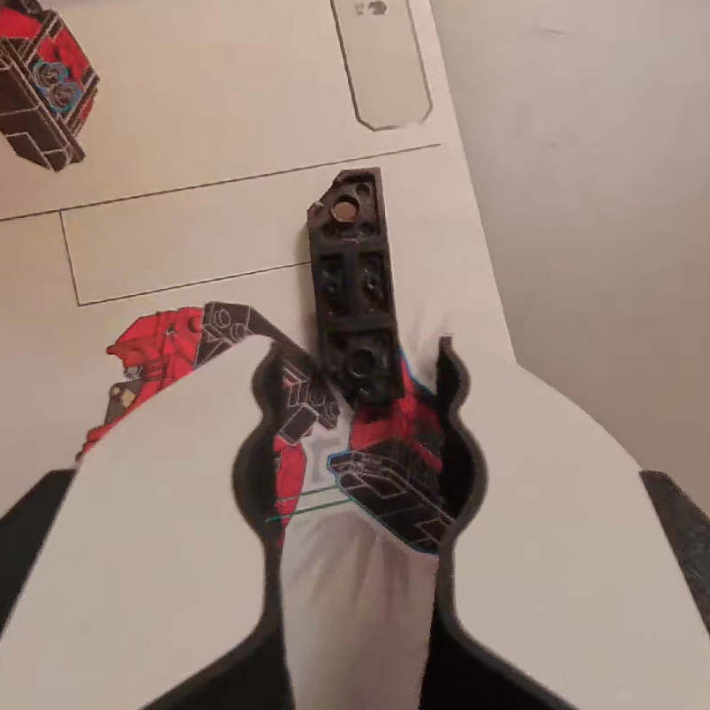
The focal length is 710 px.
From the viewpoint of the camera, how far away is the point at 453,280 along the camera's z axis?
0.153m

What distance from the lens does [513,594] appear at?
7.5cm

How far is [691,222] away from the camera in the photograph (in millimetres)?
160

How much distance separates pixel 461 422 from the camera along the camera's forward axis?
10.1 cm

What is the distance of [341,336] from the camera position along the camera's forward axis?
0.475 feet

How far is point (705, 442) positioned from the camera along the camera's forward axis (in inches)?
5.92

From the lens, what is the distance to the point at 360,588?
0.140 m
